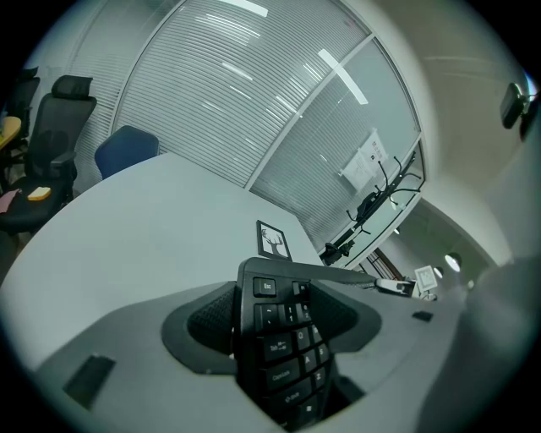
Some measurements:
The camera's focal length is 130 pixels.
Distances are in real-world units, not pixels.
Calculate the distance from the spot at pixel [262, 291] to the spot at pixel [315, 210].
Answer:
about 1056 mm
Distance of the spot at pixel [364, 176] from the lens?
Answer:
about 942 mm
Estimate the distance that separates the spot at pixel [364, 176] and the spot at pixel [236, 259].
Answer:
about 1181 mm
